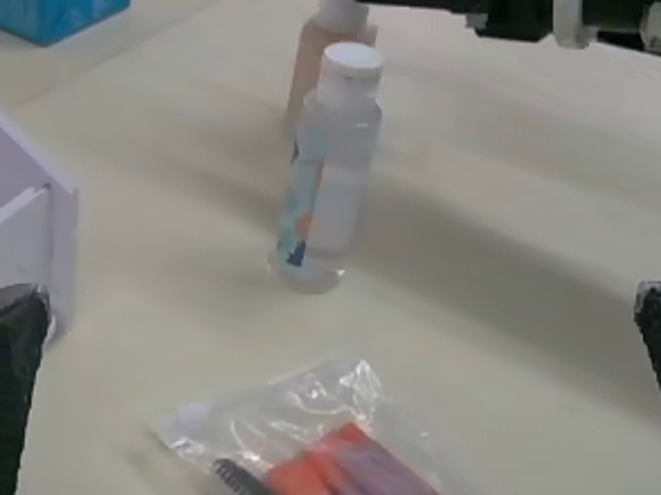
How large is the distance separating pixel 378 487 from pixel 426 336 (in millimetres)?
84

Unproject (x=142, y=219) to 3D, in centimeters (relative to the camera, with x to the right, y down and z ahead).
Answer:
(-8.5, -1.3, 39.4)

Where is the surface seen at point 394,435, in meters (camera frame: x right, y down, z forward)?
(0.022, 0.066, 0.315)

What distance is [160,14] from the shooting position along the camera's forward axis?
0.567 meters

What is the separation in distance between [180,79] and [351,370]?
0.236m

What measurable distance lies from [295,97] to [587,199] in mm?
161

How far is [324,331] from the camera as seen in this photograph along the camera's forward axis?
0.355m

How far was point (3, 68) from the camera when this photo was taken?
18.94 inches

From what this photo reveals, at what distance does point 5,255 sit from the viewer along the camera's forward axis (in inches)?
10.43

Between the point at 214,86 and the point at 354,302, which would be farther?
the point at 214,86

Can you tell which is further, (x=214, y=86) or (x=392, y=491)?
(x=214, y=86)

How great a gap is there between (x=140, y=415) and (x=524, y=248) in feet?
0.671

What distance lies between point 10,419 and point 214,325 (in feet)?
0.866

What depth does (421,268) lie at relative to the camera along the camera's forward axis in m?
0.398

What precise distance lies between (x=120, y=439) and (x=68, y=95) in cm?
23.9

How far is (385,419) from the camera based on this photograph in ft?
1.052

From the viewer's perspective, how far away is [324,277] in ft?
1.206

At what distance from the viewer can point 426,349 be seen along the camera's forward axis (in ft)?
1.169

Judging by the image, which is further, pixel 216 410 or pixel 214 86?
pixel 214 86

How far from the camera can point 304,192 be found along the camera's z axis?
0.345 meters

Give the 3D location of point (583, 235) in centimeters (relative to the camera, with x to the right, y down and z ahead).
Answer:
(12.2, -0.6, 43.9)
